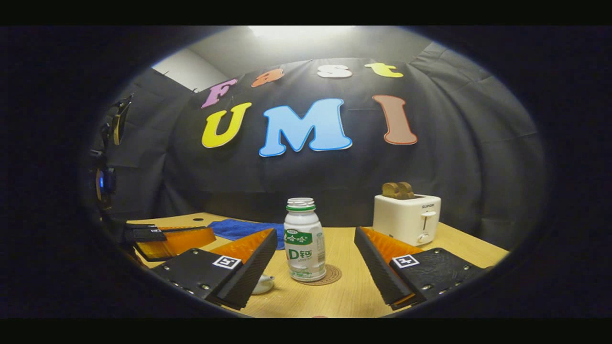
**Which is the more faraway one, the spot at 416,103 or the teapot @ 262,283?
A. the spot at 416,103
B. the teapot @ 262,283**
A.

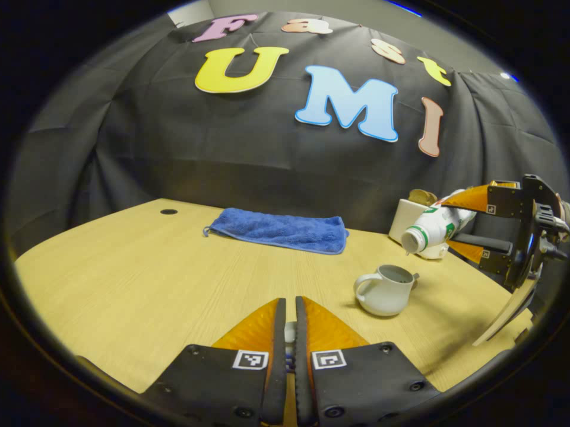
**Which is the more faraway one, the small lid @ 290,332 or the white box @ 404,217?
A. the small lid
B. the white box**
B.

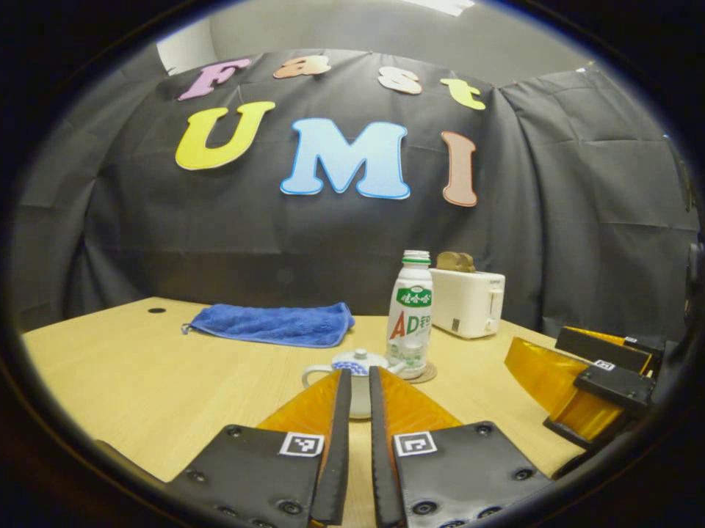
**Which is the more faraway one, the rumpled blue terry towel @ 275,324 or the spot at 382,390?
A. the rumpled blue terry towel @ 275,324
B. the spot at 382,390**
A.

